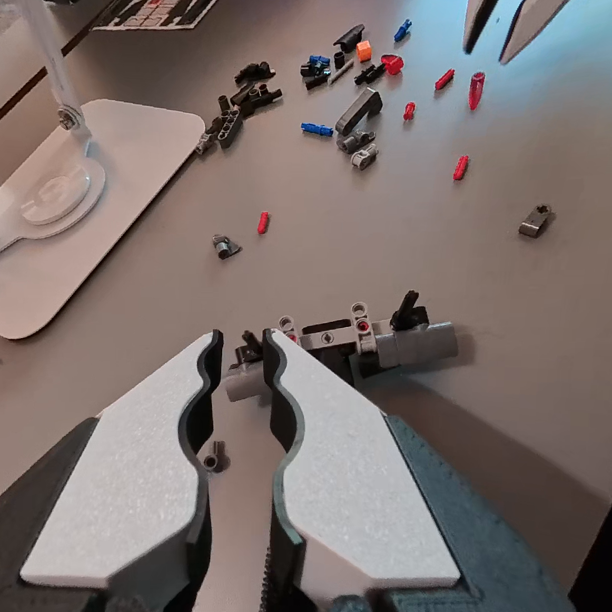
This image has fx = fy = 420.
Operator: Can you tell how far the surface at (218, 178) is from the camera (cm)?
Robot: 31.6 centimetres
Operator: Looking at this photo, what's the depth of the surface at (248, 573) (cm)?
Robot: 16.4 centimetres
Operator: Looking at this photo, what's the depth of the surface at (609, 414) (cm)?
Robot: 18.4 centimetres
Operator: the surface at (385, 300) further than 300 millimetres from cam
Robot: no
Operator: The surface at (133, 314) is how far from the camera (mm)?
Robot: 259 millimetres
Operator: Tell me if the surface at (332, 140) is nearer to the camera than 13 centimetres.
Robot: no
